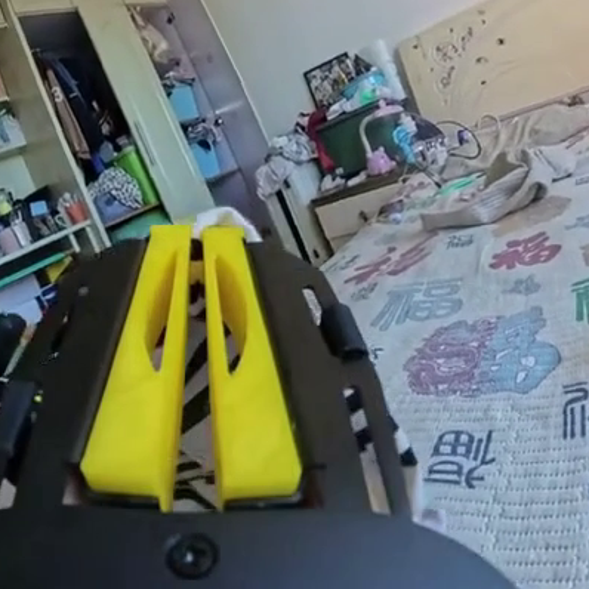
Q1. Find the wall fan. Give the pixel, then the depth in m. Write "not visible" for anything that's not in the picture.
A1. not visible

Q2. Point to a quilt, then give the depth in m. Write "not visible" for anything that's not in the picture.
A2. 552,344, 0.51 m

